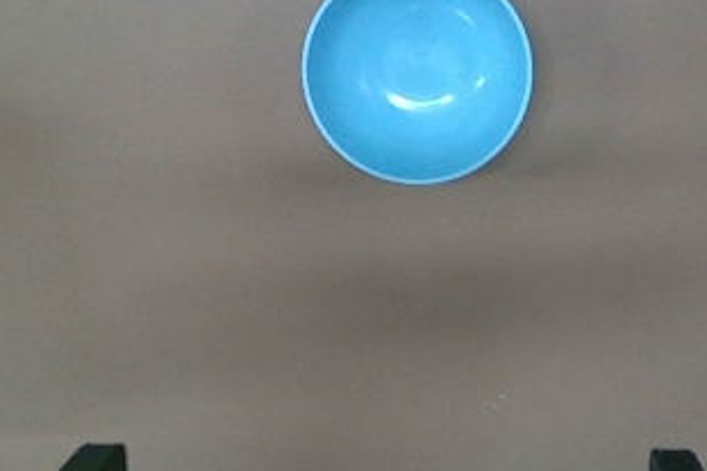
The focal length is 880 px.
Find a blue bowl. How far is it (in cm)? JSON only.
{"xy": [419, 51], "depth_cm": 54.7}
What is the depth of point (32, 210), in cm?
59.0
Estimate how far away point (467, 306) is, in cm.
59.9
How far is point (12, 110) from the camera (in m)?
0.576
